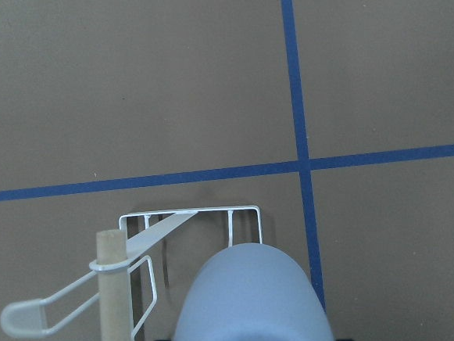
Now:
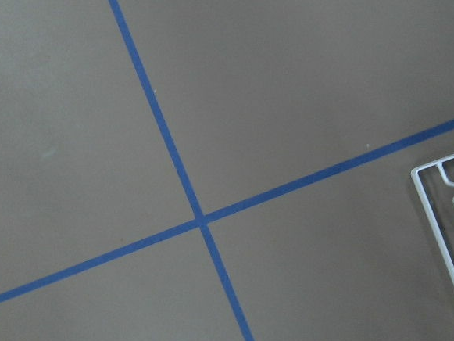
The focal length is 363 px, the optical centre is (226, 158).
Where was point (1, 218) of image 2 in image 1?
out of view
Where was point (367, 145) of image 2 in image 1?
[105, 169]
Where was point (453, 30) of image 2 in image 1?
[223, 69]
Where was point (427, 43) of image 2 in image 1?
[192, 76]
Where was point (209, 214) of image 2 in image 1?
out of view
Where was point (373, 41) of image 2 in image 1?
[141, 59]
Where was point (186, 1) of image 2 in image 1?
out of view
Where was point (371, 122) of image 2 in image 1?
[115, 146]
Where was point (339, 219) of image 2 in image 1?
[58, 239]
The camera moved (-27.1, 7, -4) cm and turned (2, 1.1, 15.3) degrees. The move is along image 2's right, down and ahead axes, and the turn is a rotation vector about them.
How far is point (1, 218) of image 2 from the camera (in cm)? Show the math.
Same point in image 1: out of view, so can't triangulate
Depth ≈ 45.1 cm
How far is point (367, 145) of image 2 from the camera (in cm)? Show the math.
Same point in image 1: (105, 169)
Lens distortion: small
Corrected for the turn = (105, 169) rotated by (-2, -1.1, -15.3) degrees = (106, 214)
Shift in x = 106 − 367 = -261 px
Pixels from centre = 106 − 226 = -120 px
Depth = (focal length × move right − pixels from centre × move ahead) / shift = (363 × (-27.1) − (-120) × (-4)) / (-261) = (-9837.3 − 480) / (-261) = -10317.3 / (-261) = 39.5 cm
